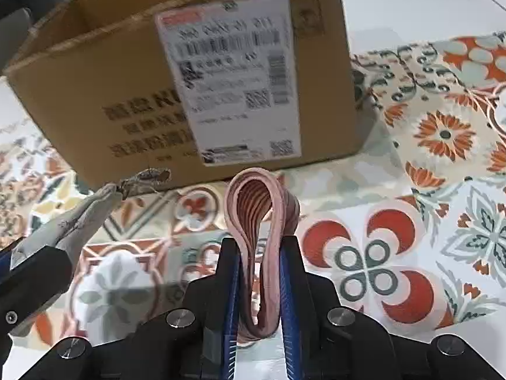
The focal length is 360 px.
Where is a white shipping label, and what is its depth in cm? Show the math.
Pixel: (230, 52)
Endpoints: (177, 89), (295, 74)
Size in pixels = sqrt((295 - 177)**2 + (89 - 74)**2) = 119 px
True size ~ 7.3 cm
Distance from the camera = focal length * true size / size in pixels = 360 * 7.3 / 119 = 22.1 cm
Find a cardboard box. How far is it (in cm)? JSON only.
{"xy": [91, 73], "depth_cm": 20.5}
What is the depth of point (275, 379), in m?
0.175
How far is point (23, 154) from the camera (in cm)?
40.7
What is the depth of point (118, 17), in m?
0.320
